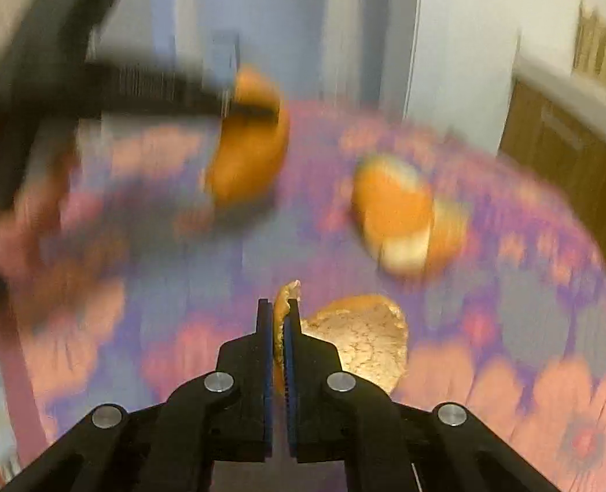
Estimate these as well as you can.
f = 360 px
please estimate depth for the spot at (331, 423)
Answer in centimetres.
7.3cm
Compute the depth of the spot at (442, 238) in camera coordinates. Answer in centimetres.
21.5cm
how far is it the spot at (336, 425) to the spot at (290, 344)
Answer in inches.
1.3in
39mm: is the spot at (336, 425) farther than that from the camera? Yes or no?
Yes
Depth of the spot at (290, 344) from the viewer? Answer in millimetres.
100mm
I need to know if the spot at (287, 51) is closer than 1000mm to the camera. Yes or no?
No
